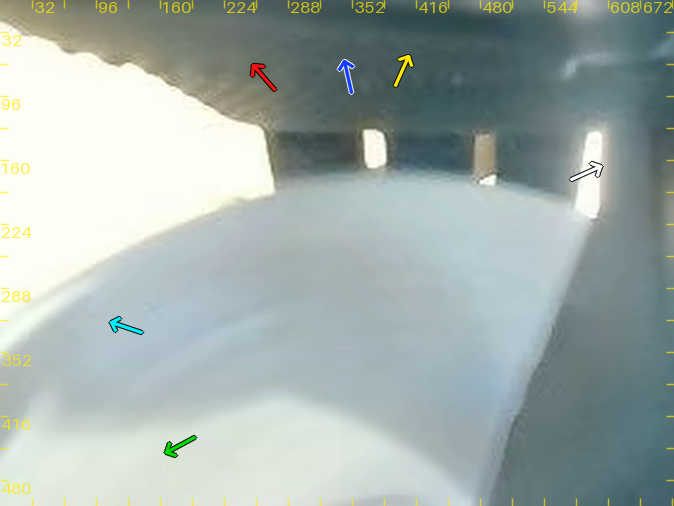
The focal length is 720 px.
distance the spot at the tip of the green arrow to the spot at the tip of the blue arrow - 4.2 centimeters
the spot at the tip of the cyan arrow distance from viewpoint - 7.1 centimeters
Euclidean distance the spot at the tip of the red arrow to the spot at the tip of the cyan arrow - 2.6 centimeters
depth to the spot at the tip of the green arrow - 7.7 centimeters
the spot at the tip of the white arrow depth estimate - 7.0 centimeters
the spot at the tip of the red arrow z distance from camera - 6.9 centimeters
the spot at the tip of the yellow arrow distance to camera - 6.7 centimeters
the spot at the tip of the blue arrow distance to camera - 6.7 centimeters
